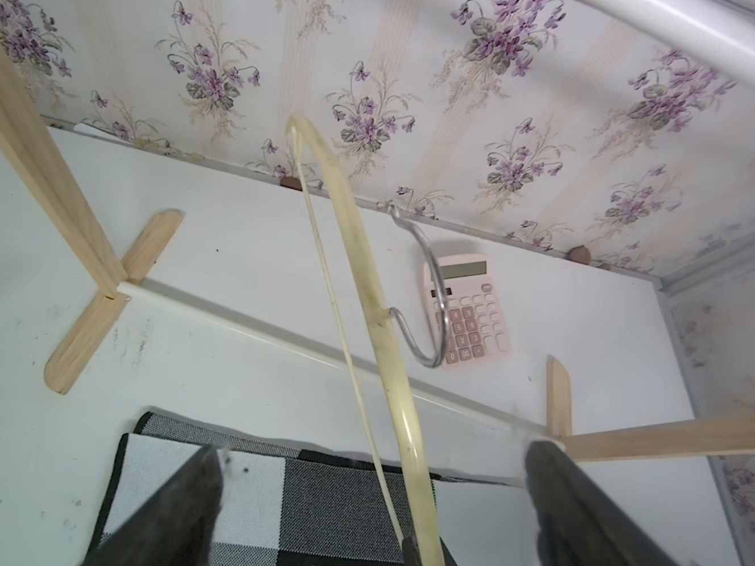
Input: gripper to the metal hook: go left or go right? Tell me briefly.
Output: Right for the metal hook.
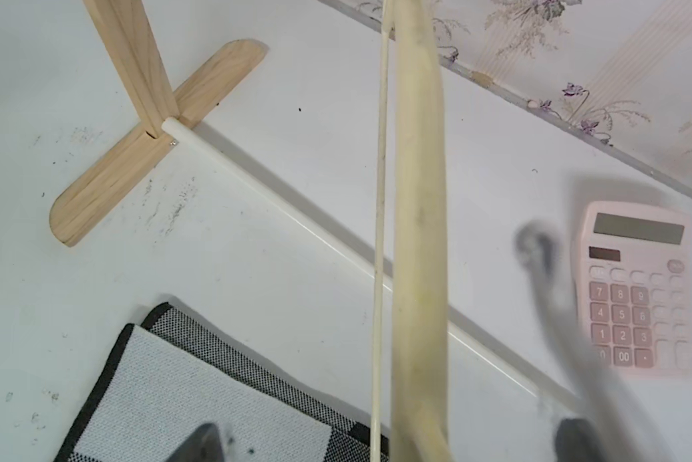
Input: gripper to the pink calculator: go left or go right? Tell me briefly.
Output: Right for the pink calculator.
